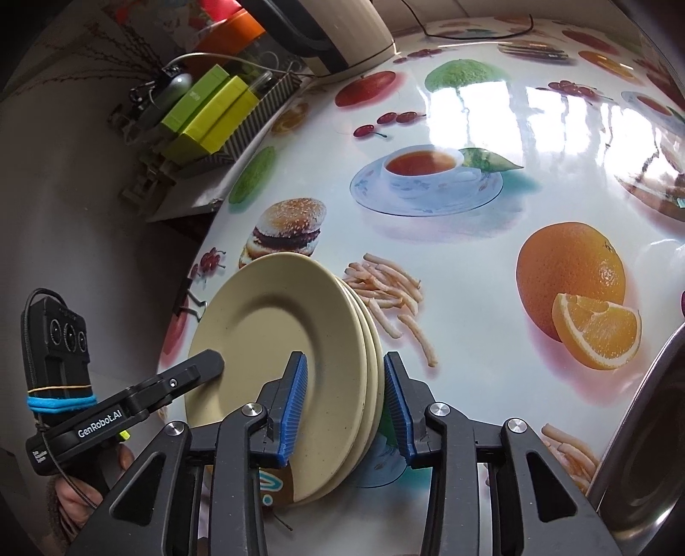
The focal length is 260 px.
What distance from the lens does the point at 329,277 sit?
123 mm

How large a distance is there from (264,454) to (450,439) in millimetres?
53

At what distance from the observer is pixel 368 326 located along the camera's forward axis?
11.9cm

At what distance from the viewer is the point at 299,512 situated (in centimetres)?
11.9

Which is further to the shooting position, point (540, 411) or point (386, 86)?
point (386, 86)

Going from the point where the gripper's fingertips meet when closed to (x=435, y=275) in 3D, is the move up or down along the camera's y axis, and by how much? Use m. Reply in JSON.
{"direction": "up", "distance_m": 0.045}

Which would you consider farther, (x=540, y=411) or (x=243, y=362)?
(x=243, y=362)

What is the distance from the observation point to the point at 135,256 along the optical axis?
0.77 metres

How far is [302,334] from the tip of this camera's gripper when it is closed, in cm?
2.6

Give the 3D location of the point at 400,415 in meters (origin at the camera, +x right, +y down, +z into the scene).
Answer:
(0.020, 0.042, 0.081)

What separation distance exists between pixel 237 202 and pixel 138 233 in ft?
2.64

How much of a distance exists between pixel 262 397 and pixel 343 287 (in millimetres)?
60

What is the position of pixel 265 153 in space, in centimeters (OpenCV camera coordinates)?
(-10.0, -18.0, 30.2)

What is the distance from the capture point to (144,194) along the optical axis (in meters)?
0.71

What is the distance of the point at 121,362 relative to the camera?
0.74 metres

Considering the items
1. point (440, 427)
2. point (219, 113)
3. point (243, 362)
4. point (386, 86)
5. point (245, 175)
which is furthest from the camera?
point (219, 113)

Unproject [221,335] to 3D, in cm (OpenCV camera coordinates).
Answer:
(-8.5, 3.1, 17.0)

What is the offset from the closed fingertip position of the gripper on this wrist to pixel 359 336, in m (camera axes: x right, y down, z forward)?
(0.006, -0.018, -0.023)

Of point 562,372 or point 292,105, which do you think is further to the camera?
point 292,105

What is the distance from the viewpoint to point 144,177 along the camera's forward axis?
27.39 inches

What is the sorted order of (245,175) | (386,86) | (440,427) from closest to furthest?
(440,427) → (386,86) → (245,175)

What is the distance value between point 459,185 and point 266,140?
294mm

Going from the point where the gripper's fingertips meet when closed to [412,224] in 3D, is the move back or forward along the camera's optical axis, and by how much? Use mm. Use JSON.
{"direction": "forward", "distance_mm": 23}

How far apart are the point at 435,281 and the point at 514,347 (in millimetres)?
54

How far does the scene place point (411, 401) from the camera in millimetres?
82

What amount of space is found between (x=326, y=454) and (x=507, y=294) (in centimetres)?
11.0

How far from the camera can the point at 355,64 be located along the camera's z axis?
0.27 m
